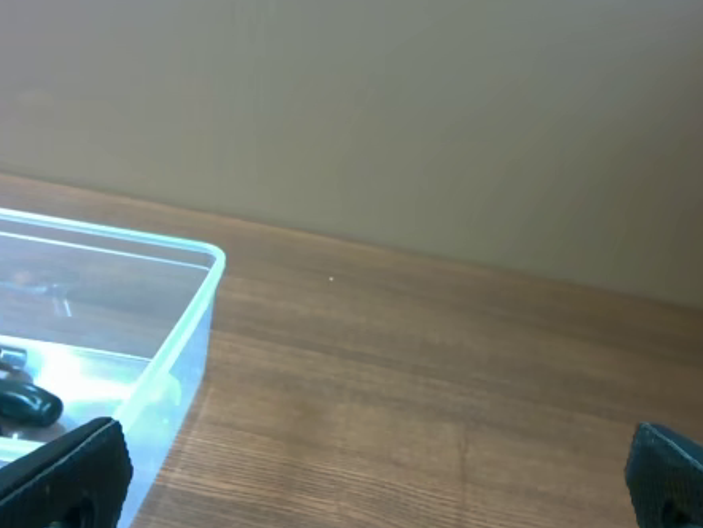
[INFO] lateral correction for the black-handled screwdriver at pixel x=19, y=401: 20.6 centimeters to the left
[INFO] the container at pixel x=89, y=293 side-to-side offset relative to the gripper: 19.7 centimeters to the left
[INFO] forward gap from the gripper tips along the gripper's axis to the container: 23.1 centimeters
[INFO] fingertips to the black-handled screwdriver at pixel x=19, y=401 along approach axis: 15.7 centimeters
